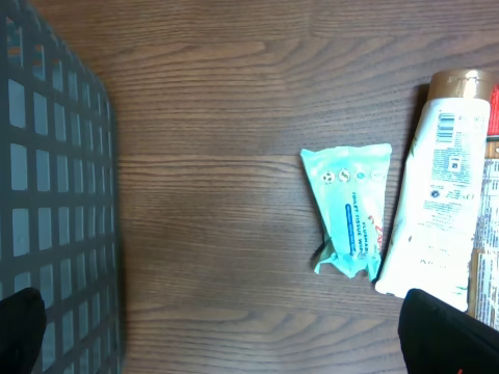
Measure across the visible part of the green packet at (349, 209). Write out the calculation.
Physical size ≈ 12.2 cm
Opposite edges: (345, 146), (354, 276)
Size in the image = √((354 - 345)² + (276 - 146)²) = 130 px
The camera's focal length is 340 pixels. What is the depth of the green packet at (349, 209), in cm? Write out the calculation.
Depth = focal length × physical size / size in the image = 340 × 12.2 / 130 = 31.9 cm
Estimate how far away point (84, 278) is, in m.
0.273
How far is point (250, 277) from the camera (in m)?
0.355
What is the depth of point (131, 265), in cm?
37.5
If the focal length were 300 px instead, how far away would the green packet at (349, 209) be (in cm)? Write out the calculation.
Depth = focal length × physical size / size in the image = 300 × 12.2 / 130 = 28.2 cm
